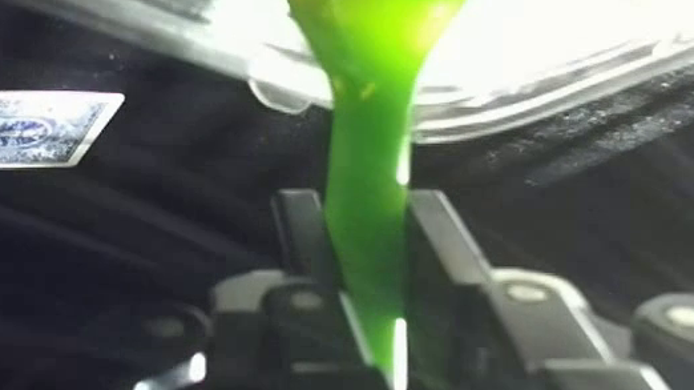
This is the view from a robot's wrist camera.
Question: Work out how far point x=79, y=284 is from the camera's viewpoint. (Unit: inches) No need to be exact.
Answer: In camera coordinates, point x=79, y=284 has a depth of 21 inches.

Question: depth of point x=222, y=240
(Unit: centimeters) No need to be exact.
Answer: The camera is separated from point x=222, y=240 by 51 centimeters.

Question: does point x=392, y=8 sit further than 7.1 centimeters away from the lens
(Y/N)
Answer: Y

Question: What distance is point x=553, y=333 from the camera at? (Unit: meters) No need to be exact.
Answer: Relative to the camera, point x=553, y=333 sits at a depth of 0.13 meters.

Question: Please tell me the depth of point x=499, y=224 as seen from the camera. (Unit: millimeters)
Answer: The camera sees point x=499, y=224 at a depth of 573 millimeters.

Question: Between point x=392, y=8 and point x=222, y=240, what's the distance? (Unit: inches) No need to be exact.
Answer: Going straight from point x=392, y=8 to point x=222, y=240 covers 15 inches.

